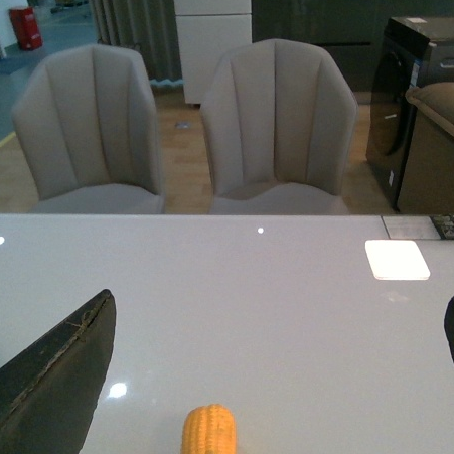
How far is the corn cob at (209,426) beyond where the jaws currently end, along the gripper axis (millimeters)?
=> 148
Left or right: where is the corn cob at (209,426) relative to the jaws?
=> left
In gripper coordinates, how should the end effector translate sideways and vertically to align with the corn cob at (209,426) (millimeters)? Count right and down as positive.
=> -43, 285
